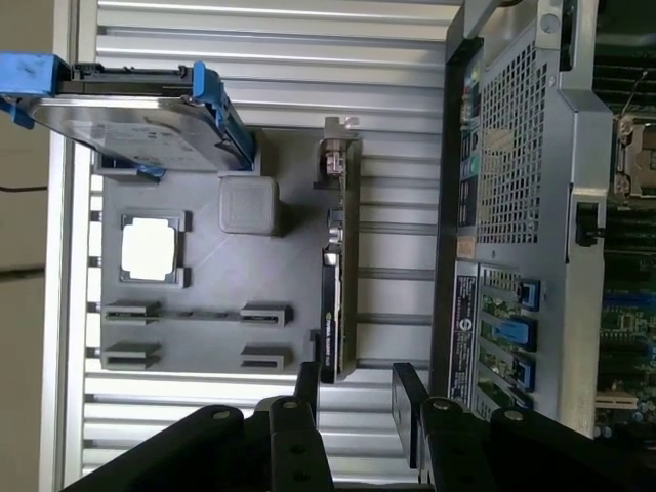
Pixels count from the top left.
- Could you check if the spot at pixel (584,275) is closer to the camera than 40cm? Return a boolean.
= True
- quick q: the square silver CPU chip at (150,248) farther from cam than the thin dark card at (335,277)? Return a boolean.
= True
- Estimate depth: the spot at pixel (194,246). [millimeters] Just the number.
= 338
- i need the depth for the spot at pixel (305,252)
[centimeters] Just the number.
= 34.1
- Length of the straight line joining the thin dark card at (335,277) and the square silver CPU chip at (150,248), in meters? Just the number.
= 0.159
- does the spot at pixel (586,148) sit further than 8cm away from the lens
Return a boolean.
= True
